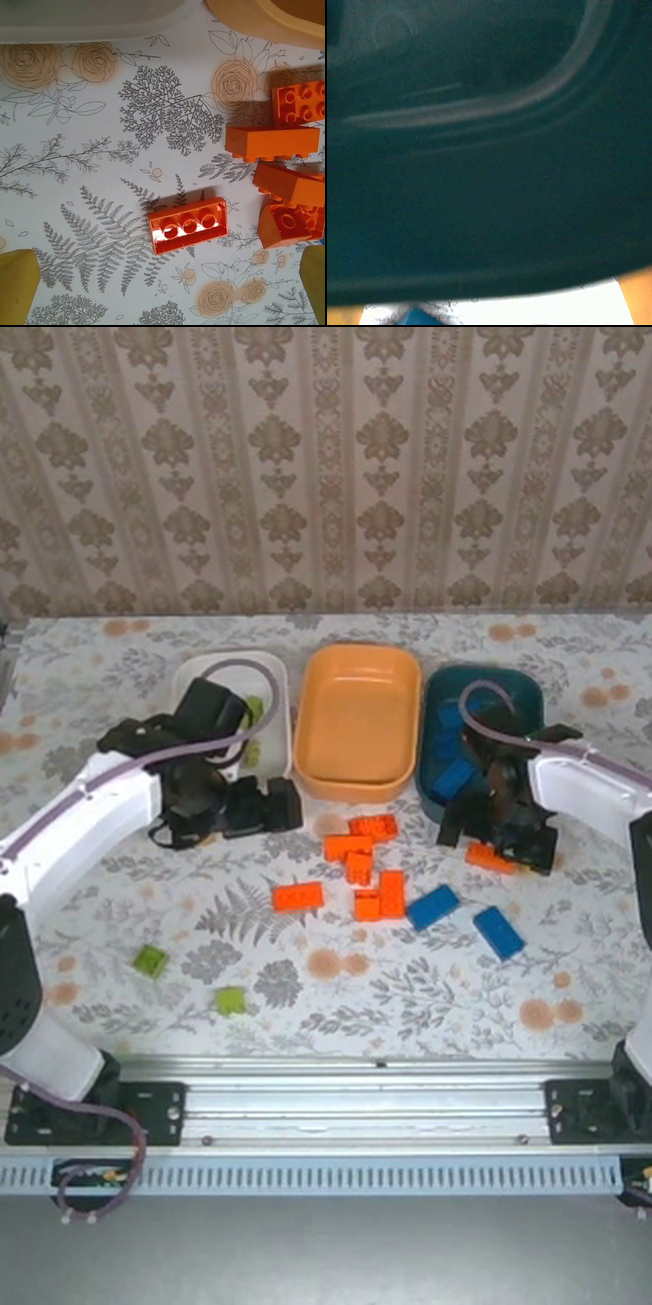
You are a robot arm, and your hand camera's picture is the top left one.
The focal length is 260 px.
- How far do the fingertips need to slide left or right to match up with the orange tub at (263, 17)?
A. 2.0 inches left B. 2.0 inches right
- B
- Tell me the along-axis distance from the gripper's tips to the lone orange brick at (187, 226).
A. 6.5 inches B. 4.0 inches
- B
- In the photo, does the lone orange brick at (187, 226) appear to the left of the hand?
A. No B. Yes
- A
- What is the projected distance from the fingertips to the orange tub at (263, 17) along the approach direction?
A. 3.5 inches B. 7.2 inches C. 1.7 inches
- A
